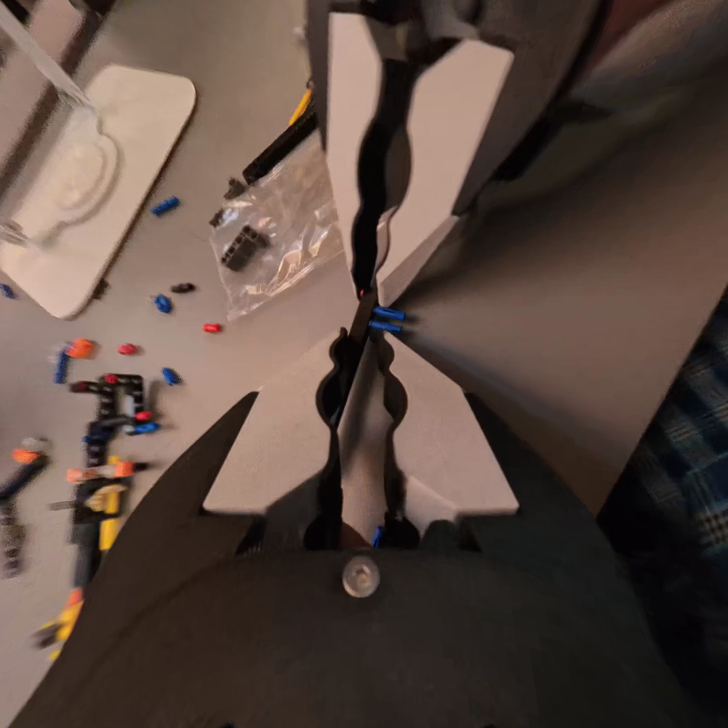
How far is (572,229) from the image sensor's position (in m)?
0.141

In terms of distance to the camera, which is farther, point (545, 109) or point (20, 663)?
point (20, 663)

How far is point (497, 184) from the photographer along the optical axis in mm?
156

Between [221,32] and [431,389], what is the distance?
355mm

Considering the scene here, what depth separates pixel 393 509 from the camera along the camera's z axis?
14.1 cm

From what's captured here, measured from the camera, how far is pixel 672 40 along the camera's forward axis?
14.0 centimetres

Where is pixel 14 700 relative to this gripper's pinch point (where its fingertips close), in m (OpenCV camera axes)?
(-0.224, 0.231, 0.044)

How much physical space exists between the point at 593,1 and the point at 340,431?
0.160 meters

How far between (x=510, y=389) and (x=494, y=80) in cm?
10.9

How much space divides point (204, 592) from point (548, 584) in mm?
56

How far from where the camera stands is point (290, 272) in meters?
0.185

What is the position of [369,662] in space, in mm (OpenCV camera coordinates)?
(1, 40, 41)

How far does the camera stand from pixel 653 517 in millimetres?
137

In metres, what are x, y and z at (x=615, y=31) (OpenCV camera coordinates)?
(0.069, -0.091, 0.084)

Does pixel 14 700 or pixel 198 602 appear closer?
pixel 198 602

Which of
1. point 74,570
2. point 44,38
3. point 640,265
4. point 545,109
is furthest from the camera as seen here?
point 44,38

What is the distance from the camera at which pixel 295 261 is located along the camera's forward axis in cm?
18.4

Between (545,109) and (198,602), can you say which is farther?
(545,109)

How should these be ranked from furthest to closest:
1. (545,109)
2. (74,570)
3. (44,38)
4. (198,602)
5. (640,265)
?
(44,38)
(74,570)
(640,265)
(545,109)
(198,602)

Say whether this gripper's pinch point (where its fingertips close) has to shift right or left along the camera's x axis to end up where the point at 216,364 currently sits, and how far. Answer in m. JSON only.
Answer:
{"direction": "left", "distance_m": 0.094}

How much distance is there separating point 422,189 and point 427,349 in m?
0.072

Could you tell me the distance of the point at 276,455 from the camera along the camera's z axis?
7.4cm

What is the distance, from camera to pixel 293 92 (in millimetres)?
215

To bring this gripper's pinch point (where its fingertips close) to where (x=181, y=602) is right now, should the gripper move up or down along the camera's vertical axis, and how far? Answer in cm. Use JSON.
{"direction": "down", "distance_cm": 5.1}

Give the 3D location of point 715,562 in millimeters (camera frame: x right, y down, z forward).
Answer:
(89, 50, 77)

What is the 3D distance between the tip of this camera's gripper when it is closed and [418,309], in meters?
0.032

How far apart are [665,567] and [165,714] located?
0.566ft
